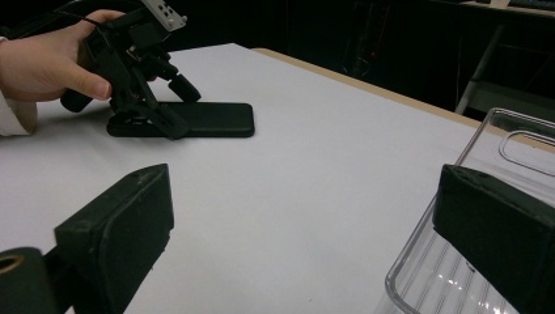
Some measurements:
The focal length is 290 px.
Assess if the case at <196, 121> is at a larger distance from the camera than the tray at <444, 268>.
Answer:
yes
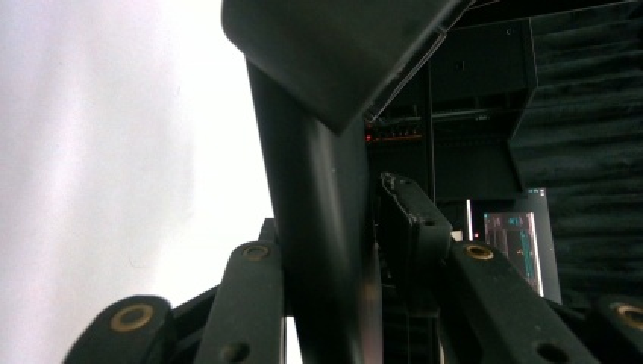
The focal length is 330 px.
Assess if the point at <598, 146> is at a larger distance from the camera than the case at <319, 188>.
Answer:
yes
